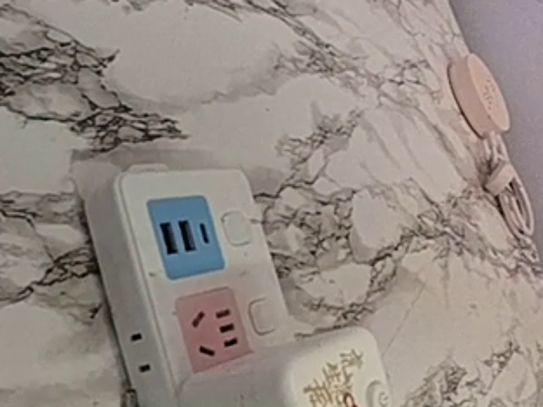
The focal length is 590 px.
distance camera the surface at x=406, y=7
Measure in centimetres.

63.9 cm

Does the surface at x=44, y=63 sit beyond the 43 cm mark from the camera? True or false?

False

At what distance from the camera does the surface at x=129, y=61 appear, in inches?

11.7 in

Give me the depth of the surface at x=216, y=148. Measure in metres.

0.322 m

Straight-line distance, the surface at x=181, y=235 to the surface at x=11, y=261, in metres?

0.071 m

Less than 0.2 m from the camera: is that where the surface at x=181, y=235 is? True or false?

False

